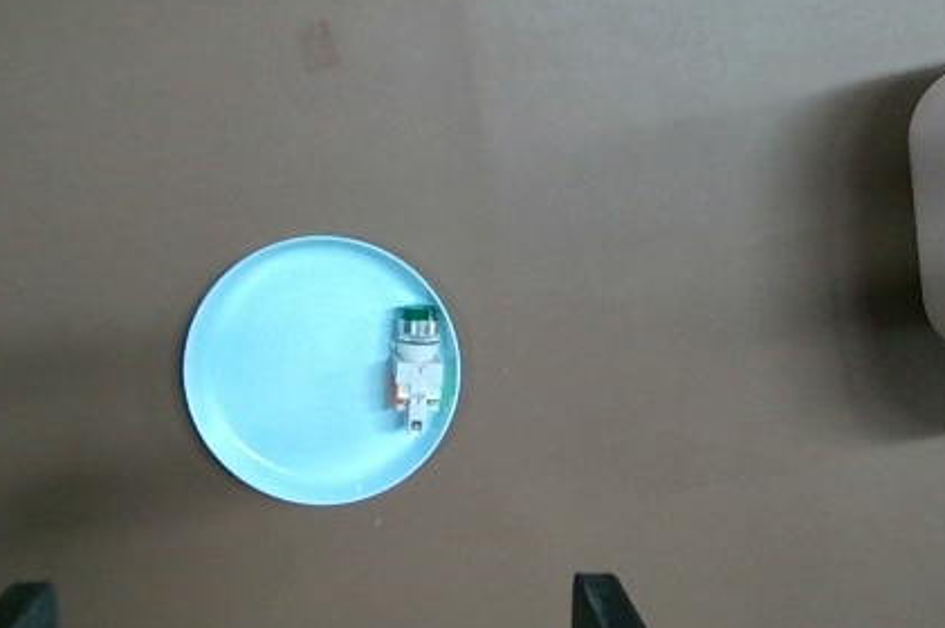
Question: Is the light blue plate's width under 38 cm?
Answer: yes

